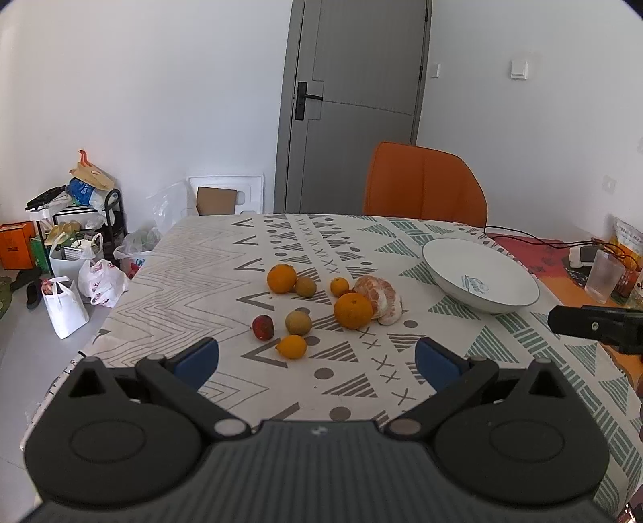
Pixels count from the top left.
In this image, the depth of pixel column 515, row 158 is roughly 100cm.
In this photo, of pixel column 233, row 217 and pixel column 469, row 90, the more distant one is pixel column 469, row 90.
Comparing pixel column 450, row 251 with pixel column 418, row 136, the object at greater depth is pixel column 418, row 136.
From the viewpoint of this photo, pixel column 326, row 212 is 190cm away.
